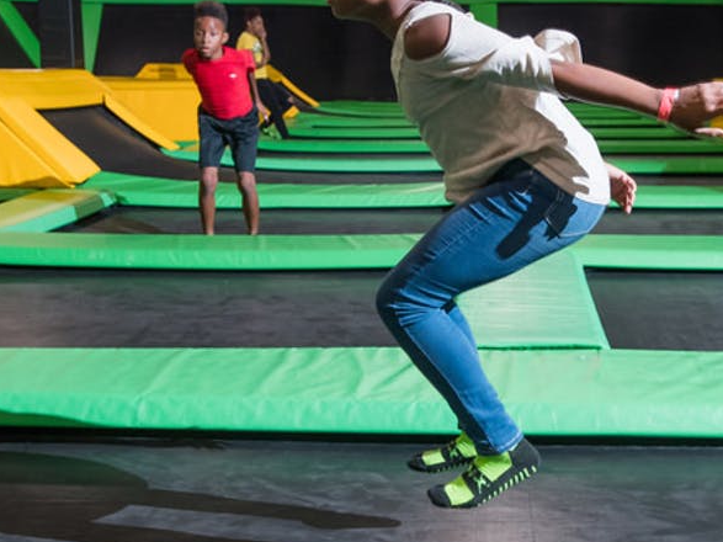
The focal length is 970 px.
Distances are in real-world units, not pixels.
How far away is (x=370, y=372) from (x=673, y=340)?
975 mm

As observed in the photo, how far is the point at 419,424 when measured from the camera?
6.81 feet

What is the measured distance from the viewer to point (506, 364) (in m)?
2.31

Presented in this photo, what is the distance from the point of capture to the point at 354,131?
31.4ft

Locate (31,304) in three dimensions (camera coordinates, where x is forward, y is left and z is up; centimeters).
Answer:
(334, 107, -11)

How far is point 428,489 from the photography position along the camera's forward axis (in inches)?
70.4

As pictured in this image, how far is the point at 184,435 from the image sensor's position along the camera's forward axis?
7.21 feet

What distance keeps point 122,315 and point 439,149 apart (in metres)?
1.79

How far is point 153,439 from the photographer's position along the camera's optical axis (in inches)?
86.4

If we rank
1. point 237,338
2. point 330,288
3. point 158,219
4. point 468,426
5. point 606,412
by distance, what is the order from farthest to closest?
point 158,219 > point 330,288 > point 237,338 > point 606,412 > point 468,426

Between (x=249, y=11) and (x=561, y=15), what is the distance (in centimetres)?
446

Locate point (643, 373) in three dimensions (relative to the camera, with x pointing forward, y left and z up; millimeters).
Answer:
(2215, -660, -242)

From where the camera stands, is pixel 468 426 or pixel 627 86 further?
pixel 468 426

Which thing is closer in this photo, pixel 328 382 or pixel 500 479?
pixel 500 479

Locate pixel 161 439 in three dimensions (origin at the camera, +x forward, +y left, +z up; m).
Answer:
(2.19, 0.43, -0.36)

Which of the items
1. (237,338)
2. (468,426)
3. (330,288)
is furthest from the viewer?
(330,288)

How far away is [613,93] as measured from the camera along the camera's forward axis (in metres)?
1.34

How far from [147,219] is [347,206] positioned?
1.03m

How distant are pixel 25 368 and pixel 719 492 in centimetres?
158

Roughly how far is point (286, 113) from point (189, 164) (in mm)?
4704

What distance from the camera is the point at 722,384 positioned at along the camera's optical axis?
2124 millimetres

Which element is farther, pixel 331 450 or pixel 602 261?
pixel 602 261

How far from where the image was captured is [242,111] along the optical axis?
408 centimetres
